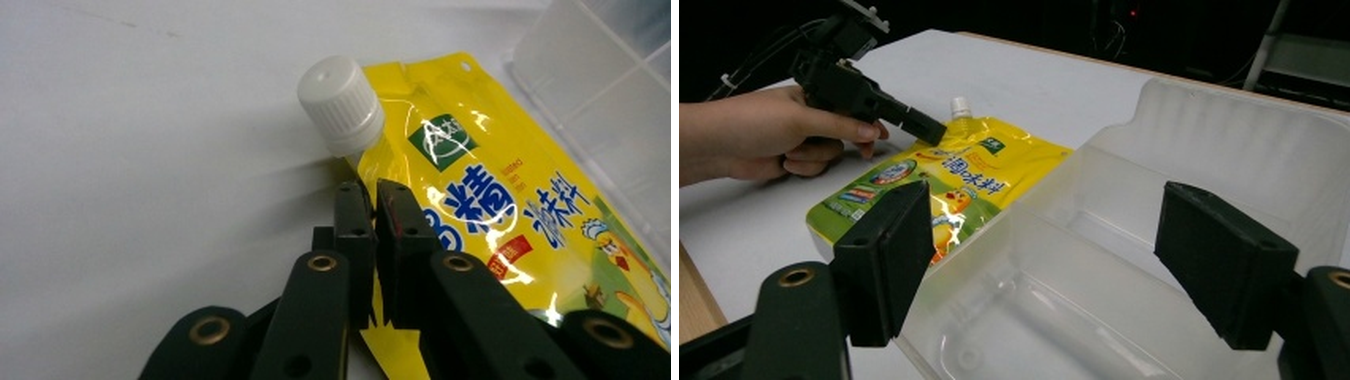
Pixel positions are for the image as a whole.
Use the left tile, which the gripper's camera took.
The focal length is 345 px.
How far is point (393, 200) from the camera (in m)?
0.09
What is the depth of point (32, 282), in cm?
8.1
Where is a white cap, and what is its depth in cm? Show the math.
Pixel: (341, 105)
Edges: (313, 124), (372, 86)
Span in the image = √((372 − 313)² + (124 − 86)²) = 70 px
Real span ≈ 1.9 cm
Distance from the camera = focal length × real span ÷ span in the image = 345 × 1.9 ÷ 70 = 9.4 cm
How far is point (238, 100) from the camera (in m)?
0.13
